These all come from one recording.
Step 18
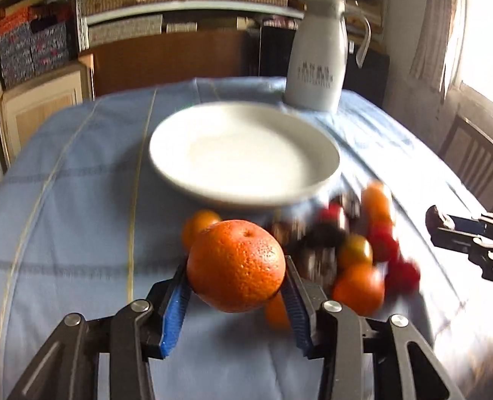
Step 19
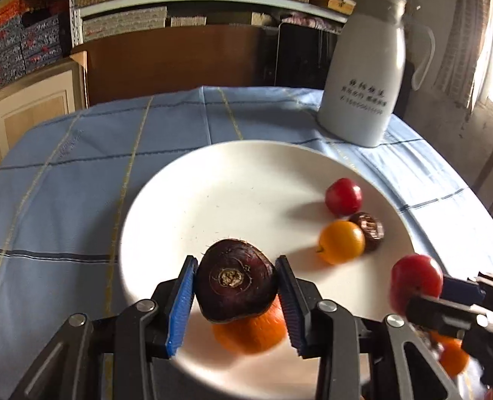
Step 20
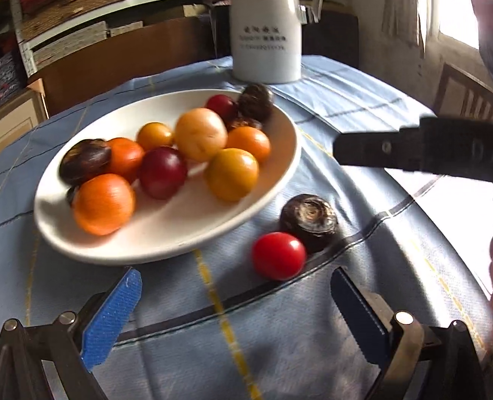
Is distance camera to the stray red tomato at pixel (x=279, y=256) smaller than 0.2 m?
Yes.

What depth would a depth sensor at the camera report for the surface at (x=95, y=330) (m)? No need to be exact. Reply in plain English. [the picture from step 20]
The depth of the surface at (x=95, y=330) is 0.06 m.

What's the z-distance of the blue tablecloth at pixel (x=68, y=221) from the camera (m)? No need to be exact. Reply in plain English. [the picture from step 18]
Measured from the camera, the blue tablecloth at pixel (x=68, y=221) is 0.21 m away.

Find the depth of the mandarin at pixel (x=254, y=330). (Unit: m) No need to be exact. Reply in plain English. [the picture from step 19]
The distance from the camera to the mandarin at pixel (x=254, y=330) is 0.11 m.

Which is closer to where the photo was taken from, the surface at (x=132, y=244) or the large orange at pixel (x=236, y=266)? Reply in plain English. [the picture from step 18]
Of the large orange at pixel (x=236, y=266) and the surface at (x=132, y=244), the one nearer the lens is the large orange at pixel (x=236, y=266).

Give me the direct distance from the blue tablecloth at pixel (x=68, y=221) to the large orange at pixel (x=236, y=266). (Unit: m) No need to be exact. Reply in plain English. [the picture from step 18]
The real-world distance between the blue tablecloth at pixel (x=68, y=221) and the large orange at pixel (x=236, y=266) is approximately 0.24 m.

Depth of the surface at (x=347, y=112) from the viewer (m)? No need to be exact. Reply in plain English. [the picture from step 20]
From where the picture was taken, the surface at (x=347, y=112) is about 0.31 m away.

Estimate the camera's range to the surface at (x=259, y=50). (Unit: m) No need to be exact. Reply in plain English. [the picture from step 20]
Judging by eye, the surface at (x=259, y=50) is 0.35 m from the camera.

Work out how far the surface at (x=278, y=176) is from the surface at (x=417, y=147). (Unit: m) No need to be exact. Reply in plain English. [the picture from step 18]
Taking depth into account, the surface at (x=278, y=176) and the surface at (x=417, y=147) are 0.40 m apart.

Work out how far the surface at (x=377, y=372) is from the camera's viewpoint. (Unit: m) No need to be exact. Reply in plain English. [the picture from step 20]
From the lens, the surface at (x=377, y=372) is about 0.09 m away.

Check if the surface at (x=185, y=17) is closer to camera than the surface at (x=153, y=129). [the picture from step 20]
No.

